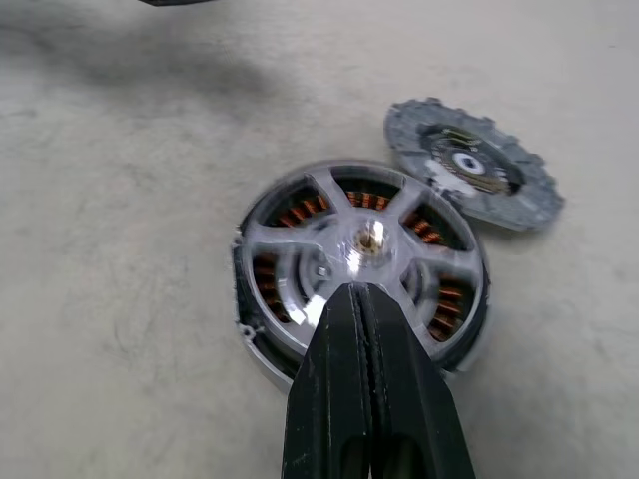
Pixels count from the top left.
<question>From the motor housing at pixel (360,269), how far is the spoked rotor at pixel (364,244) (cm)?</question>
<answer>0.8 cm</answer>
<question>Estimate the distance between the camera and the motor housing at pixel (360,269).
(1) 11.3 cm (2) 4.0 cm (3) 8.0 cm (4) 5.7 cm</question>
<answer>(1)</answer>
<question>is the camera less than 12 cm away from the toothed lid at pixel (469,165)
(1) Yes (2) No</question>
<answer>(2)</answer>
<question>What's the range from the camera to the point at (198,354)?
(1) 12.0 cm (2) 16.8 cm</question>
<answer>(1)</answer>
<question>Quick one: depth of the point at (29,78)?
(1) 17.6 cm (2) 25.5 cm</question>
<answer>(1)</answer>
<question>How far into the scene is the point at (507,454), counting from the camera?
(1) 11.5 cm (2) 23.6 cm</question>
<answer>(1)</answer>
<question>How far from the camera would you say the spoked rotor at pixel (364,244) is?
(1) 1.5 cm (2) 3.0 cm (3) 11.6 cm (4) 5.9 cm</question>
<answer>(3)</answer>
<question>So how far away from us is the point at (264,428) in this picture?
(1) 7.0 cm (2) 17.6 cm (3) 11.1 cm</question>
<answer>(3)</answer>
